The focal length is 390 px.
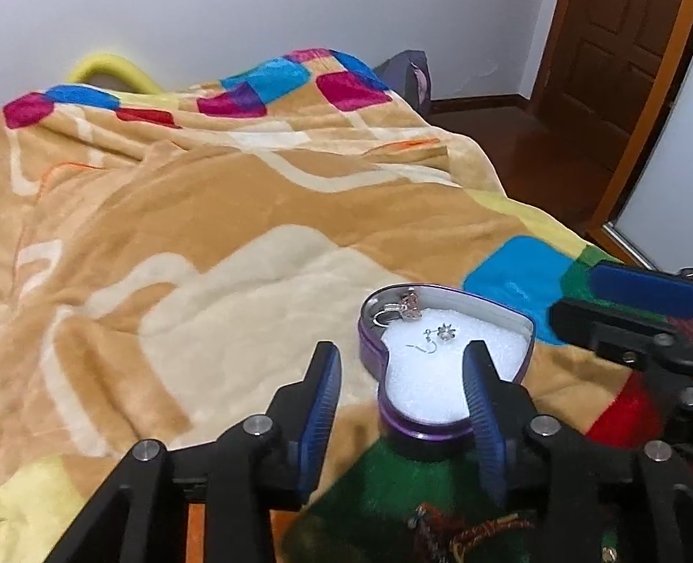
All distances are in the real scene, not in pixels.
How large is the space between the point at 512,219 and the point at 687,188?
95.4 cm

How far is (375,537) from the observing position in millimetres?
152

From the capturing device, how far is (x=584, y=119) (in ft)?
5.089

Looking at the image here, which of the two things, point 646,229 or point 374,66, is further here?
point 374,66

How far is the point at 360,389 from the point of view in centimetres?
21.2

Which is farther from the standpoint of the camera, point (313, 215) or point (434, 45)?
point (434, 45)

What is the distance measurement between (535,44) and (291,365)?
2198 mm

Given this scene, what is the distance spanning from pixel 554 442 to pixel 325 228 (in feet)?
0.826

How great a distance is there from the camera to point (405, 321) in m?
0.229

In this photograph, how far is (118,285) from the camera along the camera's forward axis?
9.89 inches

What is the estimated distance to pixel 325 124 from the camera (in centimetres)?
58.7

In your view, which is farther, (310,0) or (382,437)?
(310,0)

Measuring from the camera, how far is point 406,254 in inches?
11.26

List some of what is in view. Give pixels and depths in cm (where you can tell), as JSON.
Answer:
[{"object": "wooden door", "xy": [634, 9], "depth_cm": 101.1}, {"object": "purple heart-shaped tin", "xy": [372, 347], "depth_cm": 20.4}, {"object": "patterned orange blanket", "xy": [164, 241], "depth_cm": 26.9}, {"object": "silver earring", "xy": [444, 333], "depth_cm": 21.8}, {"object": "pink-stoned ring", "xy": [410, 305]}]

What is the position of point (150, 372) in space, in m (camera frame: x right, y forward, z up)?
(-0.122, 0.212, -0.057)

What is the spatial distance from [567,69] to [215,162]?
197.8cm

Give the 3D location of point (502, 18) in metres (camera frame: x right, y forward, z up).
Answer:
(0.727, 1.465, 1.301)

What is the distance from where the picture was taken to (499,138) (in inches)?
64.76
